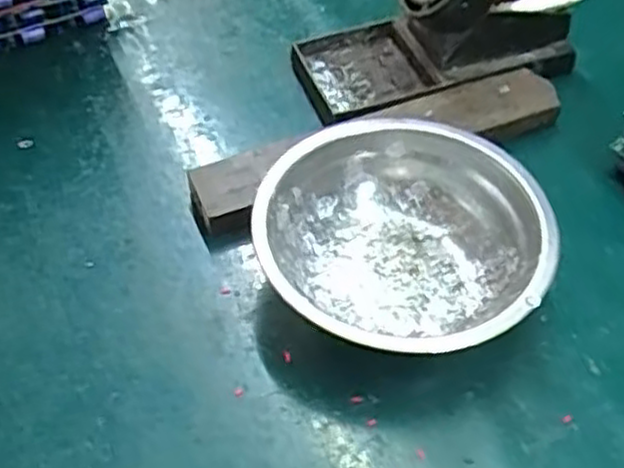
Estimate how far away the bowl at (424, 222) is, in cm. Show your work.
Endpoints: (251, 235), (559, 235)
True size: about 14.1 cm
Size in pixels = 559 - 251 = 308 px
Focal length: about 760 px
Distance = focal length * true size / size in pixels = 760 * 14.1 / 308 = 34.8 cm
